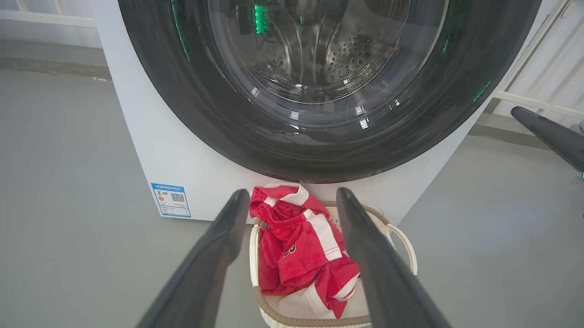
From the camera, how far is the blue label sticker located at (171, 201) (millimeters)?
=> 496 mm
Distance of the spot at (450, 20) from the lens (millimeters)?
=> 255 mm
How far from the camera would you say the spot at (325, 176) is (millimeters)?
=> 384 mm
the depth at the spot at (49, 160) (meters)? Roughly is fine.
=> 0.62 m
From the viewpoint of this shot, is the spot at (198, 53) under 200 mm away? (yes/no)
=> No
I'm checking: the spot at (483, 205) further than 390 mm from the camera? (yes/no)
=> Yes
